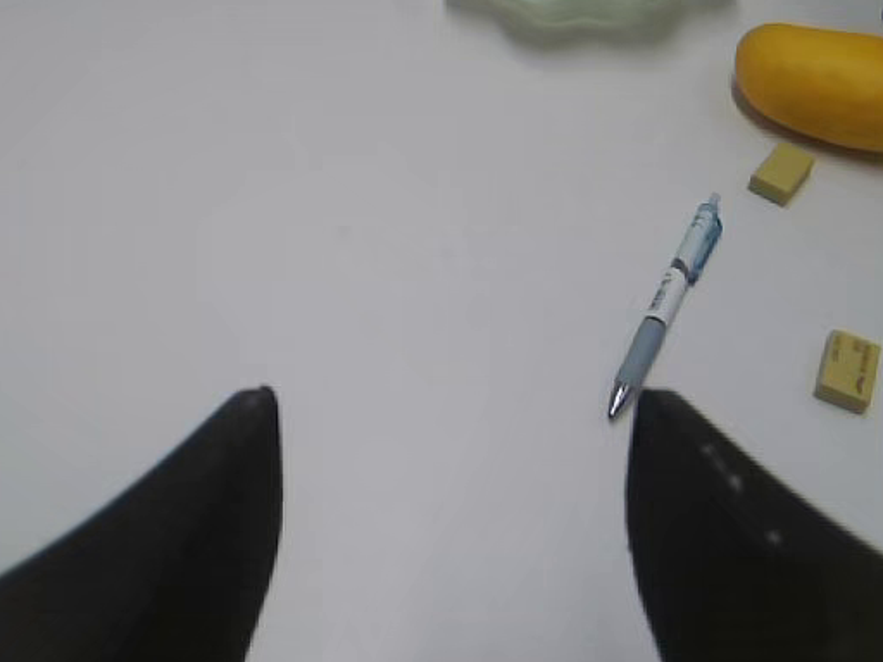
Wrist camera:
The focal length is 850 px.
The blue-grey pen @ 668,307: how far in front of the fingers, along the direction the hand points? ~10.6 inches
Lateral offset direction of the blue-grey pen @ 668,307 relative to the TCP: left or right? right
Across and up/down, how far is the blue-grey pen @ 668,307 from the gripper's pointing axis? right: 4.3 inches, down: 4.5 inches
